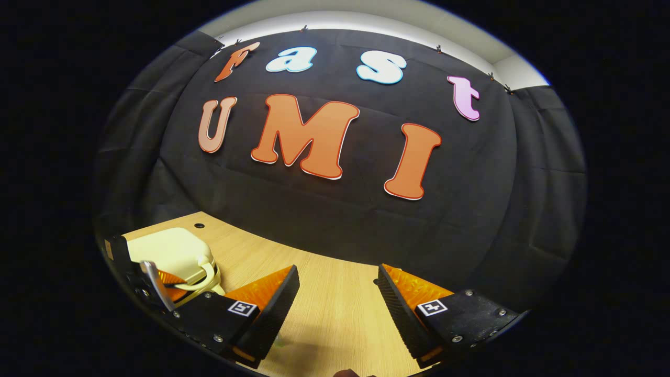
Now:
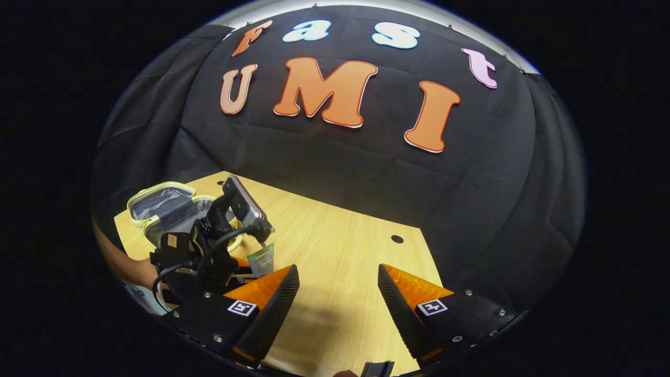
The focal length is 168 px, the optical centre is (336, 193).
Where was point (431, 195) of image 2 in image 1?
[411, 239]
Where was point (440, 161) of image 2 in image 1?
[420, 207]
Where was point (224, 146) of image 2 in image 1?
[201, 186]
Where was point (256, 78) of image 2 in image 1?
[235, 114]
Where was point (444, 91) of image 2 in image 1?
[425, 133]
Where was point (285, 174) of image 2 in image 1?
[263, 222]
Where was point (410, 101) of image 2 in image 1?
[391, 146]
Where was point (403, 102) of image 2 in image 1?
[383, 150]
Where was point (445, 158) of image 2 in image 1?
[424, 204]
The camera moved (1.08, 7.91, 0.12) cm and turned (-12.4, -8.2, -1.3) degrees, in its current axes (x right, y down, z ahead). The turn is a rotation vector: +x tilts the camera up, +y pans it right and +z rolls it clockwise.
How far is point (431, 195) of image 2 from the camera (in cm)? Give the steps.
In image 1: (411, 239)
Lens distortion: too large to triangulate
Depth by eye ≈ 59.3 cm
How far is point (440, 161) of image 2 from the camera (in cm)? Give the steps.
In image 1: (420, 207)
Lens distortion: too large to triangulate
Depth by eye ≈ 52.2 cm
